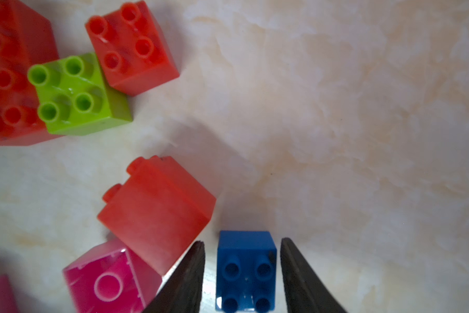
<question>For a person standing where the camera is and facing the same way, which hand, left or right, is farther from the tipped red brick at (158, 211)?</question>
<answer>right</answer>
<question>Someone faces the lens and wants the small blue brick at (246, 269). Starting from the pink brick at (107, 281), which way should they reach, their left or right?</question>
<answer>left</answer>
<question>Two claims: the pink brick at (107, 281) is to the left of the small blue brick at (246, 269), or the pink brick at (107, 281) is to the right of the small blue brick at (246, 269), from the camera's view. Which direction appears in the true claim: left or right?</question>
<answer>left</answer>
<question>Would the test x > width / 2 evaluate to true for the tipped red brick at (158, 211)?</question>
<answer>no</answer>
